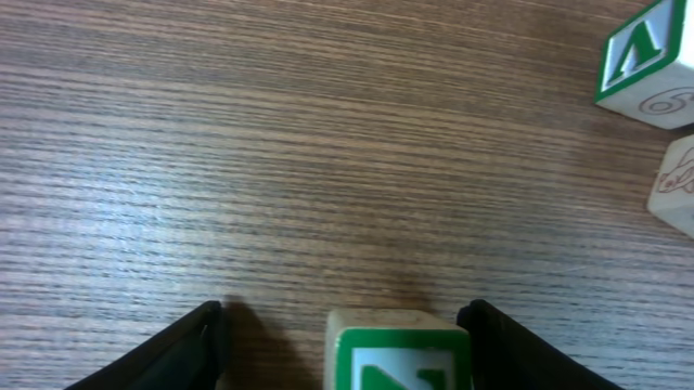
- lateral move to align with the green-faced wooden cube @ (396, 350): right by 1.1 cm
